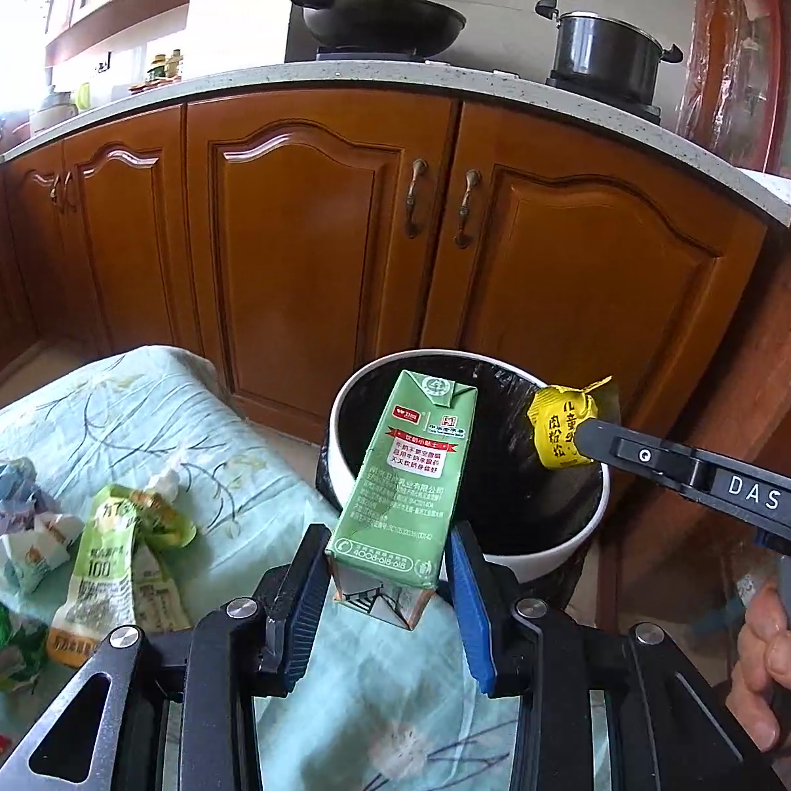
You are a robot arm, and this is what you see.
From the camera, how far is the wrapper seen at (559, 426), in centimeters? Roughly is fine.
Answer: 20 centimeters
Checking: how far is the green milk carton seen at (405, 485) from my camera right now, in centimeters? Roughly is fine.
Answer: 12 centimeters
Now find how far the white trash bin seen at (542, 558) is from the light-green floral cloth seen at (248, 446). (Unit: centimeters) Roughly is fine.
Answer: 20 centimeters
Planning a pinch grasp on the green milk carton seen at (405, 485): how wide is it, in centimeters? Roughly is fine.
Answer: 3 centimeters
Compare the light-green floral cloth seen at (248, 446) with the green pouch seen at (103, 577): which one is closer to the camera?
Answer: the green pouch
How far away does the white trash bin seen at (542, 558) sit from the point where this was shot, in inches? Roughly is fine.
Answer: 8 inches
